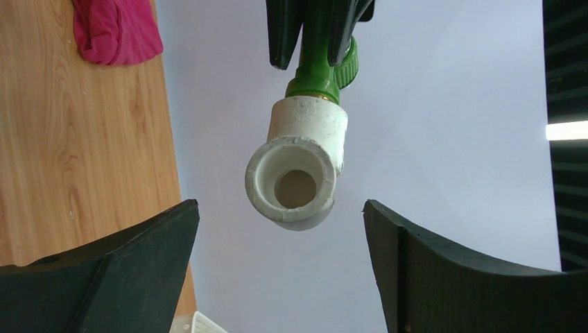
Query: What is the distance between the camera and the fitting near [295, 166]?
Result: 0.132 meters
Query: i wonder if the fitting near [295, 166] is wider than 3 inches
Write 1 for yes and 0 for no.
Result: 0
